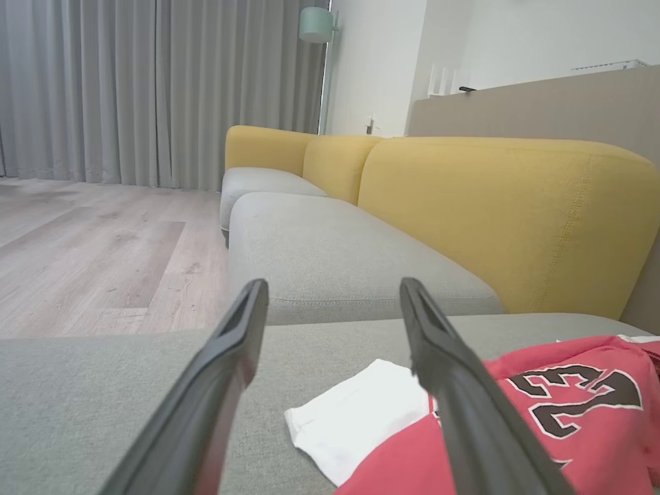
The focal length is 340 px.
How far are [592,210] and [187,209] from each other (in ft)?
7.973

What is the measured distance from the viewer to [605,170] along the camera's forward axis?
0.653 meters

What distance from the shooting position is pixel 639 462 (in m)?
0.214

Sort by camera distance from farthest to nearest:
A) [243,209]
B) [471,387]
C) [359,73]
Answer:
[359,73]
[243,209]
[471,387]

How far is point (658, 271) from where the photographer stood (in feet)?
2.453

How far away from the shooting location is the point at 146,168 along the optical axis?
317.5cm

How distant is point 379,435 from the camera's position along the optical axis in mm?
241

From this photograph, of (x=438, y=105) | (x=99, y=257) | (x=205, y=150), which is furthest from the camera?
(x=205, y=150)

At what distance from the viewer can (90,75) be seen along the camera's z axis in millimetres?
2853

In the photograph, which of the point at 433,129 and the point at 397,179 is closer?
the point at 397,179

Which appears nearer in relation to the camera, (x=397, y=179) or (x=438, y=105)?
(x=397, y=179)

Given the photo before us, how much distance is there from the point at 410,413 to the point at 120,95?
3.615m

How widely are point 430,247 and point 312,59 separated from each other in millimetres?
2979

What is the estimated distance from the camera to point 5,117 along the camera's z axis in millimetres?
2738

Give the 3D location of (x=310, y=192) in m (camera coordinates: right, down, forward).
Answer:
(-0.102, -0.284, 1.768)

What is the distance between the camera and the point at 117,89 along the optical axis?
2.939 meters

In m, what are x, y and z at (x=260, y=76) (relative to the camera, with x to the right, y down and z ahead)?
(-0.666, -1.631, 3.256)

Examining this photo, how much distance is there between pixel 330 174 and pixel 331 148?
0.158 meters

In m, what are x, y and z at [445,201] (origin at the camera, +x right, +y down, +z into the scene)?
(0.347, -0.139, 1.016)

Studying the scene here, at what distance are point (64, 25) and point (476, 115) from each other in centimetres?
331.8

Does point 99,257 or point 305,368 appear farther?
point 99,257

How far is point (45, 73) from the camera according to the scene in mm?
2749

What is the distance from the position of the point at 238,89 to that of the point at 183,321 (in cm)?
281.5
